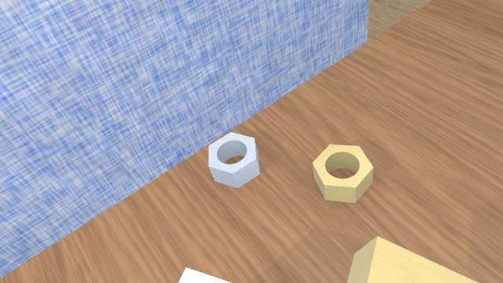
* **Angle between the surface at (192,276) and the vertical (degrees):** 90
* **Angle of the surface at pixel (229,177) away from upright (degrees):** 1
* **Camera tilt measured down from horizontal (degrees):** 48
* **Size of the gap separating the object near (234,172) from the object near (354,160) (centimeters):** 3.7
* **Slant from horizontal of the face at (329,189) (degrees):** 88
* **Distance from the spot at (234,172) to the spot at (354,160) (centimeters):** 7.7
